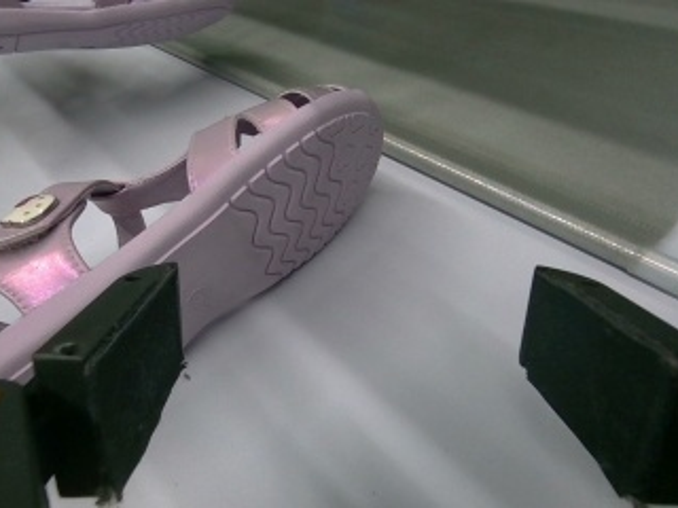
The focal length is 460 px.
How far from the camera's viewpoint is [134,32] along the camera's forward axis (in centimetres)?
25.6

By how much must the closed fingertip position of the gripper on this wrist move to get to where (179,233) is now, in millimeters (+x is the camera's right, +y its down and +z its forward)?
(-48, -15, 21)

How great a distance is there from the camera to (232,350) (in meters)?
0.173

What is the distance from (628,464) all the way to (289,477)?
97mm

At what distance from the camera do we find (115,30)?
24.6 centimetres

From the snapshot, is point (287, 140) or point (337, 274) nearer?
point (287, 140)

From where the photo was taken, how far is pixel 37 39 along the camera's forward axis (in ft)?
0.745

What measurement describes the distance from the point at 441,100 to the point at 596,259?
5.00 inches

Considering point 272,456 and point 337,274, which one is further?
point 337,274

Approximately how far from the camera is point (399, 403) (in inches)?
6.09

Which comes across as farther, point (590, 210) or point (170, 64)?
point (170, 64)

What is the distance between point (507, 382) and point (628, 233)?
0.084 metres

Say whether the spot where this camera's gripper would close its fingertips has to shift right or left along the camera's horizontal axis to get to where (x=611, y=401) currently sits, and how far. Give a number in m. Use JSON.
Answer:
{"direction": "right", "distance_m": 0.045}

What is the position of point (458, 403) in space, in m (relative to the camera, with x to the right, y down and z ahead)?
(0.039, 0.049, 0.153)

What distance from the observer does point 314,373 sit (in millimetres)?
164

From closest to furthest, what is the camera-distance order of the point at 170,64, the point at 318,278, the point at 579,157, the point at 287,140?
the point at 287,140 < the point at 318,278 < the point at 579,157 < the point at 170,64

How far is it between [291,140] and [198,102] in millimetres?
182

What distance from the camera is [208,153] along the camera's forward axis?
0.142 metres

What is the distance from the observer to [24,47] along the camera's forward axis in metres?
0.229

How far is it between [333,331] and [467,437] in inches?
2.29

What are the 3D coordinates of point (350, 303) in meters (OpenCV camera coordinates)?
(0.004, 0.020, 0.183)

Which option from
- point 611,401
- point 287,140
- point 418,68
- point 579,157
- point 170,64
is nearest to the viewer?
point 611,401

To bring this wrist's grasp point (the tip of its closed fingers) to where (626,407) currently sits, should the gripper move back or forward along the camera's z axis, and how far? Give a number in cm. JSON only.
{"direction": "back", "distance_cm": 3.6}

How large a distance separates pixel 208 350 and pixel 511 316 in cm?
11.4

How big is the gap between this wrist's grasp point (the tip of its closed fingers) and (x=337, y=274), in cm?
8.0

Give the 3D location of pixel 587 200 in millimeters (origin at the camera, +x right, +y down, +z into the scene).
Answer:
(106, -23, 204)

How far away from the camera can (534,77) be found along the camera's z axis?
0.889ft
